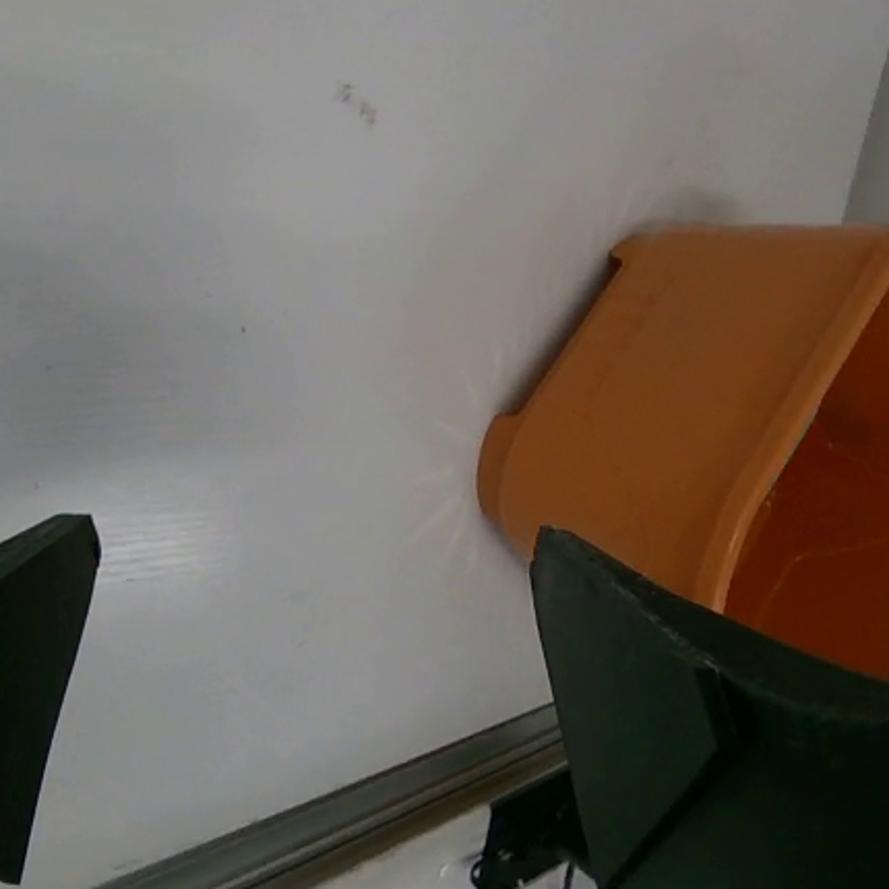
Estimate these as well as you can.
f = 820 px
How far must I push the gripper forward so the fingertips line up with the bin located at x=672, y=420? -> about 182 millimeters
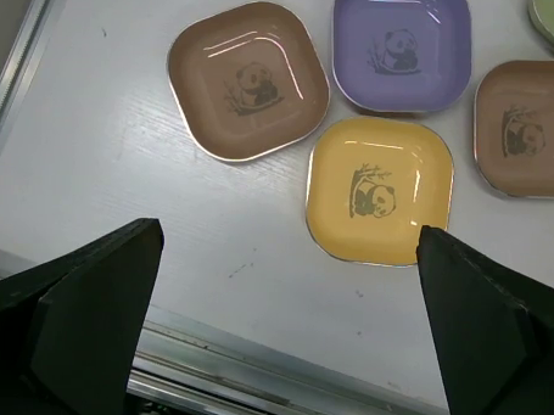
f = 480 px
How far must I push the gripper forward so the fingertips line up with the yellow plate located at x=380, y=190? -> about 228 millimeters
